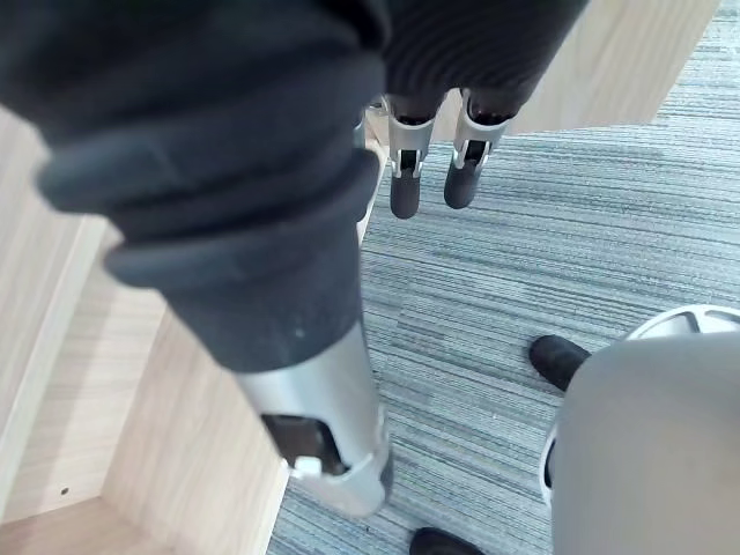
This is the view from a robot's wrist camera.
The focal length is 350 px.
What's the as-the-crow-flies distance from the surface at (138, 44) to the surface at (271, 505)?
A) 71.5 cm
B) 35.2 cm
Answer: A
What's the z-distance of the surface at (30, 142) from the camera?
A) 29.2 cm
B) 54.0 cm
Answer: A
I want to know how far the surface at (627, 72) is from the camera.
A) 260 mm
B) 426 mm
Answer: B
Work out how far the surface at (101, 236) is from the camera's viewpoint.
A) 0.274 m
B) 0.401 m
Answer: A
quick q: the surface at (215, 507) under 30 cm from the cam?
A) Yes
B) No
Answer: B
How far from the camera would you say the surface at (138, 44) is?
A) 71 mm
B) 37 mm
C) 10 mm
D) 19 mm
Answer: B
